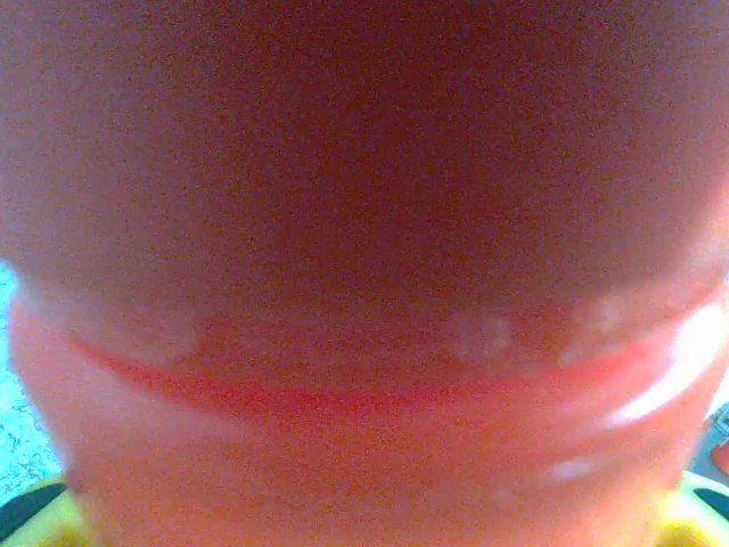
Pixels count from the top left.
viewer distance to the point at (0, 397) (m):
0.40
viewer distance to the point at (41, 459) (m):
0.37
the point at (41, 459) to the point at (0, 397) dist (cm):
8
